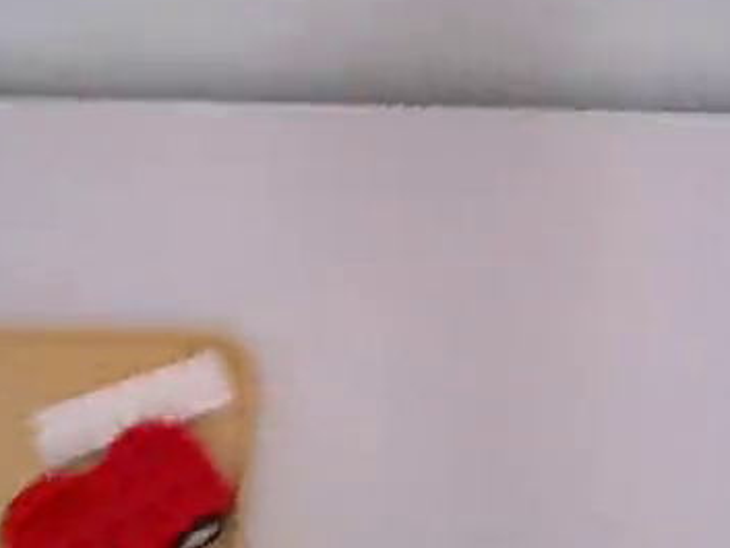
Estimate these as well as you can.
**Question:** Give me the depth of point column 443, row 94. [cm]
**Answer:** ~54.4 centimeters

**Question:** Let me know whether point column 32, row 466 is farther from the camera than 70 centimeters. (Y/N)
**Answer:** N

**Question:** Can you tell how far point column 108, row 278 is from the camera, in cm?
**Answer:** ~45.5 centimeters

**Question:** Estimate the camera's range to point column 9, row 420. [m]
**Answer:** ~0.402 meters

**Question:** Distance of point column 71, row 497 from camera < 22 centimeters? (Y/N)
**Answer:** N

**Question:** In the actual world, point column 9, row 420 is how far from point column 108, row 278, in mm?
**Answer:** ~96 millimeters

